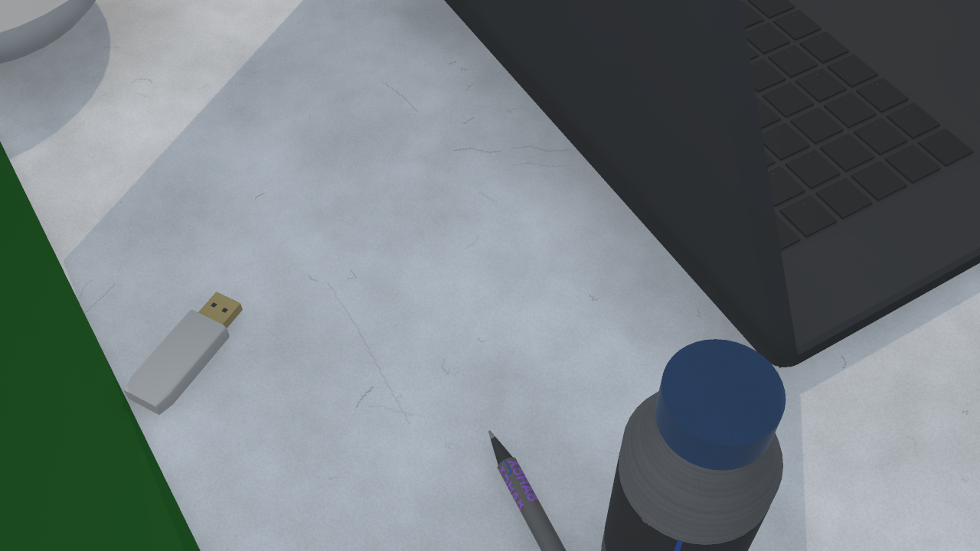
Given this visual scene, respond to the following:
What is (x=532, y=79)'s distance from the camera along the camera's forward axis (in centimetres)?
42.9

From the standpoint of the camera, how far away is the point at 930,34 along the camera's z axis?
467 millimetres

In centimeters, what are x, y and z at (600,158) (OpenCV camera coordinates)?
(4.6, -4.8, 40.7)

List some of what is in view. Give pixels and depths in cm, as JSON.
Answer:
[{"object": "plug", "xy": [182, 354], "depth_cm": 36.8}]

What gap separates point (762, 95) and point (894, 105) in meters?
0.057

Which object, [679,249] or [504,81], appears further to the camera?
[504,81]

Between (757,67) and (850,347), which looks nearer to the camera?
(850,347)

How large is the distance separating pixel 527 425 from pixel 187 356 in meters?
0.129

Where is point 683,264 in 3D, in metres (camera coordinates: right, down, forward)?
(0.077, -0.004, 0.395)

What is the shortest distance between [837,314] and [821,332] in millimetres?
11

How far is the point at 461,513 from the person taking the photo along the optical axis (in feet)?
1.104

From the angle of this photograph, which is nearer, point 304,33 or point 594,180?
point 594,180

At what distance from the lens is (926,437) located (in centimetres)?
35.2

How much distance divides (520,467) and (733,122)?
0.160 metres

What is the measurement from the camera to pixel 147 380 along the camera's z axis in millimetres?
361

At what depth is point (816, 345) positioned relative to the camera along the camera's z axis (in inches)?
14.35

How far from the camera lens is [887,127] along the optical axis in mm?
428

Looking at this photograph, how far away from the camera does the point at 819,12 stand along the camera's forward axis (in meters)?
0.478
